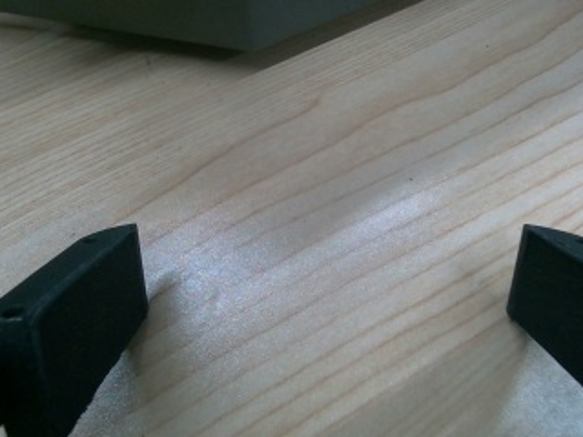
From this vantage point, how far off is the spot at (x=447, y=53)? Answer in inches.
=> 6.1in
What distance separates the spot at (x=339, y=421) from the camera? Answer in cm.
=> 10.0cm
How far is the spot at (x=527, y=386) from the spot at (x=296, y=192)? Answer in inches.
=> 3.3in
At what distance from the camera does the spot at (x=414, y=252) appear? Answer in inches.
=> 4.7in
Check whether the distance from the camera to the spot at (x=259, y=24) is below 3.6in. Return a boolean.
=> False
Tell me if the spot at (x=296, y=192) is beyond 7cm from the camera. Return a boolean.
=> True
